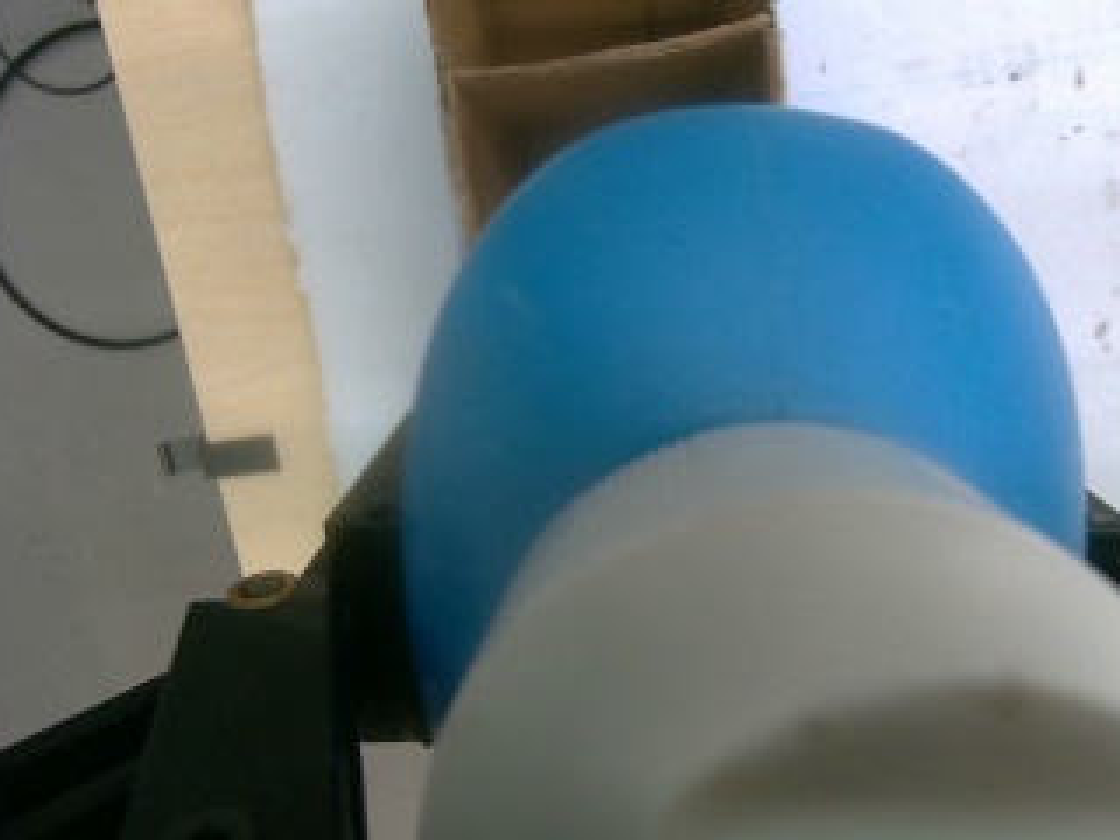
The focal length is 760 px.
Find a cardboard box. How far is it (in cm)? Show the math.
Position in the image: (558, 64)
Edges: (444, 121), (777, 72)
Size in the image = sqrt((777 - 444)^2 + (121 - 72)^2) = 337 px
True size: about 9.6 cm
Distance from the camera = focal length * true size / size in the image = 760 * 9.6 / 337 = 21.6 cm
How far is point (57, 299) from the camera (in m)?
0.942
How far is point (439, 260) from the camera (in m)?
0.385
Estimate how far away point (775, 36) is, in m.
0.214
